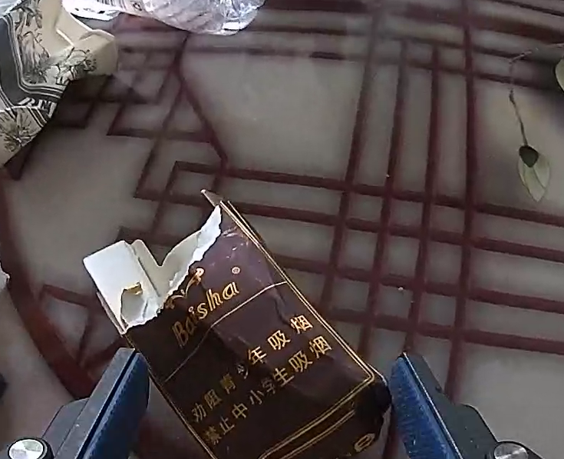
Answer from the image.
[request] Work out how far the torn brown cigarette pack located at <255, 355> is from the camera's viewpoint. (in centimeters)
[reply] 10.4
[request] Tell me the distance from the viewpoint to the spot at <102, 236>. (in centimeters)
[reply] 16.9
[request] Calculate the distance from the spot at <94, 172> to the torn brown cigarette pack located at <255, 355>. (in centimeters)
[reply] 11.9
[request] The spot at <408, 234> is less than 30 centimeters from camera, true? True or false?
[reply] True
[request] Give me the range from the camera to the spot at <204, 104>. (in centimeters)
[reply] 19.2
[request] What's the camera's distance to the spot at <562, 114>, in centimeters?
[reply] 16.6
